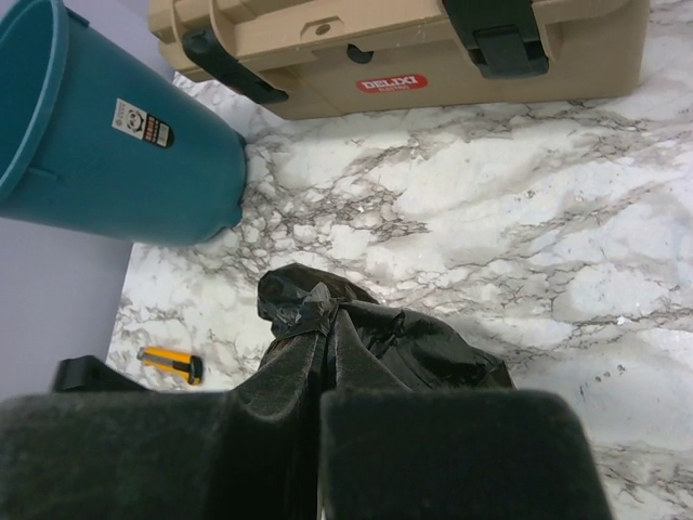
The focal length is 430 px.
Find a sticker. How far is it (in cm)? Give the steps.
Position in the image: (133, 121)
Opposite edges: (115, 112), (173, 141)
Apparent span = √((173 − 115)² + (141 − 112)²) = 65 px
True span ≈ 6.6 cm
Distance = focal length × true span / apparent span = 430 × 6.6 / 65 = 43.7 cm
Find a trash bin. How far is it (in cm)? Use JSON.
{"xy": [112, 154], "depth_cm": 42.7}
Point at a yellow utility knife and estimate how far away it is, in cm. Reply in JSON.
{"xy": [181, 363], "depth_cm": 58.8}
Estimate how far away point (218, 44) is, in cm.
37.4
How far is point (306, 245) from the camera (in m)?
0.53
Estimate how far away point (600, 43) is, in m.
0.29
